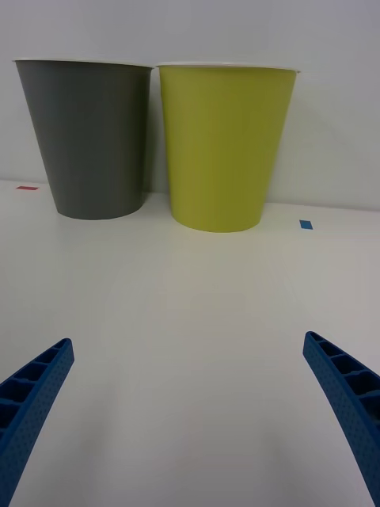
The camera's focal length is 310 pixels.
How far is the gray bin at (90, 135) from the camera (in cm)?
45.7
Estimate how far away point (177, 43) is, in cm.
52.1
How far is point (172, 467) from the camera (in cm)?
18.8
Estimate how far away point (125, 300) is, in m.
0.332
